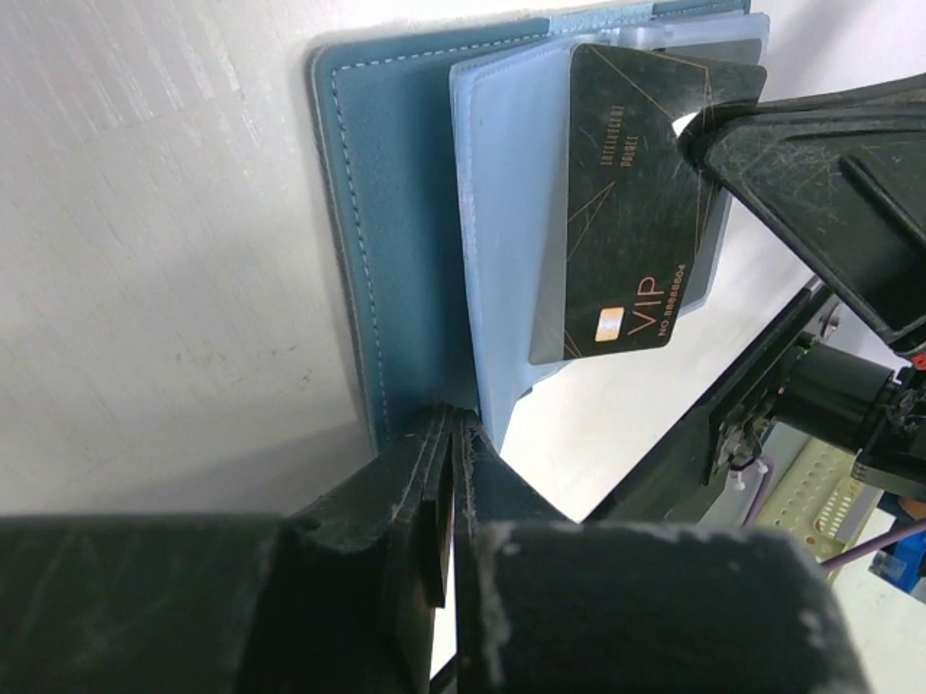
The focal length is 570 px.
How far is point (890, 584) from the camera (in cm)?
221.2
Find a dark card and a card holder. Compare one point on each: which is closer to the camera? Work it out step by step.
Dark card: pixel (641, 201), depth: about 16.0 cm
Card holder: pixel (381, 90), depth: about 10.4 cm
Depths: 10.4 < 16.0
Answer: card holder
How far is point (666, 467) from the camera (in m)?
0.314
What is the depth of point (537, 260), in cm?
14.4
